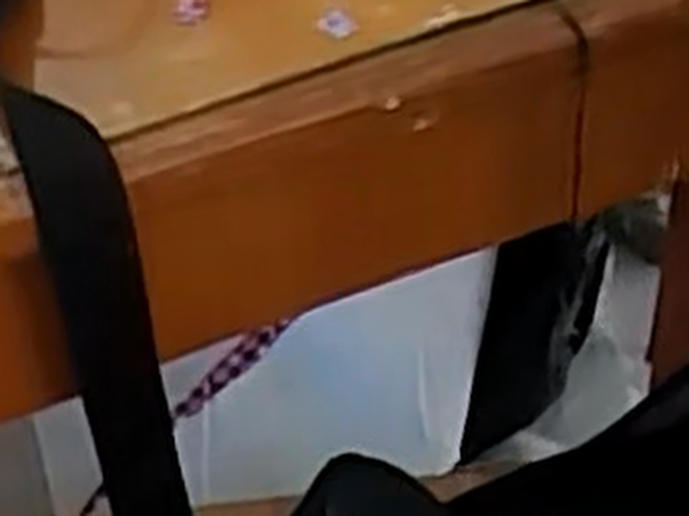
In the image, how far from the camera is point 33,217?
1.624 feet

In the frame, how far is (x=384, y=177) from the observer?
1.835ft

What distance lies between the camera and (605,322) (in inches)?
46.37

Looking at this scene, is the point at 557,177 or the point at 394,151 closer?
the point at 394,151

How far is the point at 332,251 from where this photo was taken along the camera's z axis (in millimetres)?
580

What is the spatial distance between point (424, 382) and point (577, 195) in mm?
445

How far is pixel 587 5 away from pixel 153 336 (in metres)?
0.203

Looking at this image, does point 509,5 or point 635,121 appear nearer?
point 509,5

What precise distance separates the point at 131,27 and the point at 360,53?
87 millimetres

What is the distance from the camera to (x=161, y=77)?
20.75 inches

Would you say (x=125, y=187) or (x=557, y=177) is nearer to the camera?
(x=125, y=187)

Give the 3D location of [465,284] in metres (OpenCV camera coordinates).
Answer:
(0.083, 0.018, 1.040)

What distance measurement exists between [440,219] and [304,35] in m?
0.103

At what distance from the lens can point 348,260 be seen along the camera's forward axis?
58.9 cm

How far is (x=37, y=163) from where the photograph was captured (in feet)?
1.664

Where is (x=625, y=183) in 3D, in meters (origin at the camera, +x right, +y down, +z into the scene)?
(0.119, -0.031, 0.637)

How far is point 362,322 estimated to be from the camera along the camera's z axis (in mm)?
1049

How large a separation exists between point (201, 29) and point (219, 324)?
11.4 cm

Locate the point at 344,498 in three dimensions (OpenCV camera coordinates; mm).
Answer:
(0, 91, 568)

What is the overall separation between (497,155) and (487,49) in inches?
1.99

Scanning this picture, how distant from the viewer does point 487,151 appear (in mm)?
576
